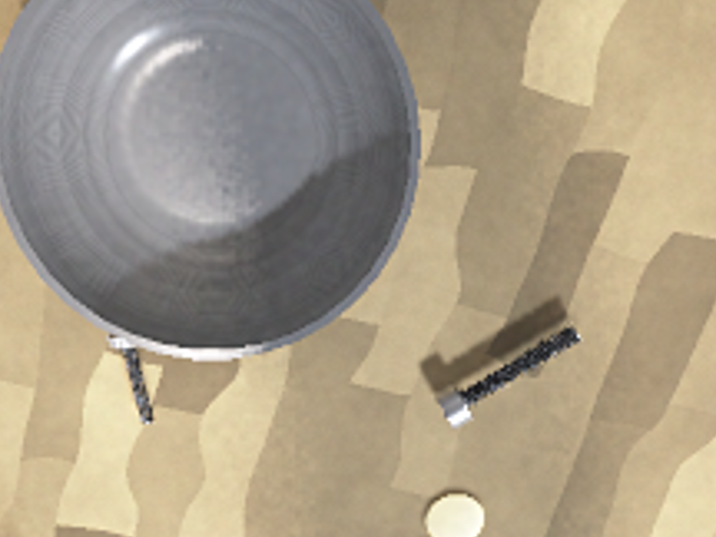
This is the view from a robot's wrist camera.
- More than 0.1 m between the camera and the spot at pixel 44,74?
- yep
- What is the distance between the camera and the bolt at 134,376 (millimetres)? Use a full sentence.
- The bolt at 134,376 sits 319 mm from the camera.
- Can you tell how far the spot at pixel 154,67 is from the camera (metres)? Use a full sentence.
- The spot at pixel 154,67 lies at roughly 0.299 m from the camera.
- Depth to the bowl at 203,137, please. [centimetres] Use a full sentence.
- Looking through the camera, the bowl at 203,137 is about 30.6 cm away.
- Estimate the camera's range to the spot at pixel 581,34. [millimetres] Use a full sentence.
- The spot at pixel 581,34 sits 314 mm from the camera.
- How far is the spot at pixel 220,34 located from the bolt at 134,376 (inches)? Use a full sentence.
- The bolt at 134,376 lies at a distance from the spot at pixel 220,34 of about 4.5 in.
